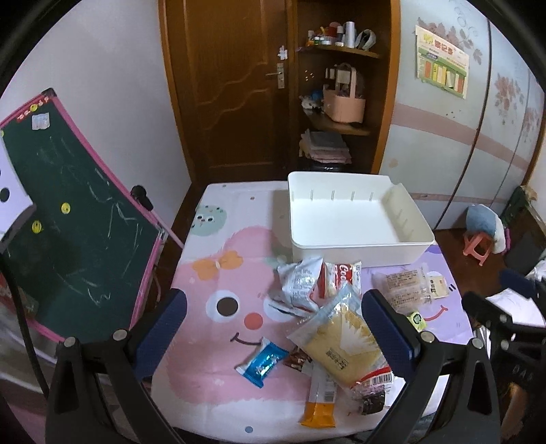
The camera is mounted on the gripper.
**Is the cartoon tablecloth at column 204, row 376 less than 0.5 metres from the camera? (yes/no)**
Yes

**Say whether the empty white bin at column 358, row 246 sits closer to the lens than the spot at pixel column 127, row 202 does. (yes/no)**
Yes

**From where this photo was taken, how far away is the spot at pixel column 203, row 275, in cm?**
42.0

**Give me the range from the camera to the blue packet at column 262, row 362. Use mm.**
282

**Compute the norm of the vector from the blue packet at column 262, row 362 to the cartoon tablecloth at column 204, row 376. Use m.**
0.104

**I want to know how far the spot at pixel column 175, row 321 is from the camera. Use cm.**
8.9

